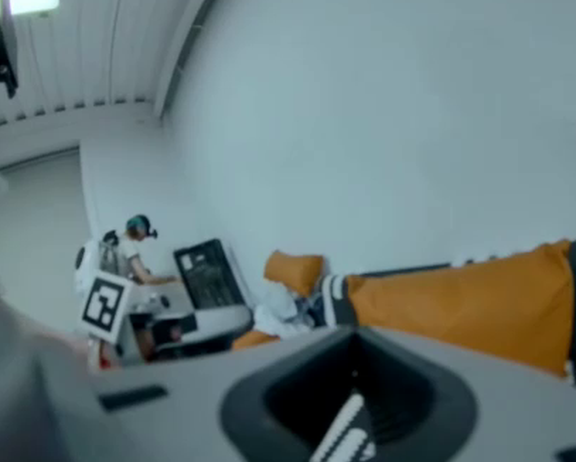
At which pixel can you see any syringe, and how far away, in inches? I'd need a view that shows the syringe, and this one doesn't.
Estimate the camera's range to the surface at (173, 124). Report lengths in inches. 88 inches.
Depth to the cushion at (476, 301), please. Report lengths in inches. 11 inches.
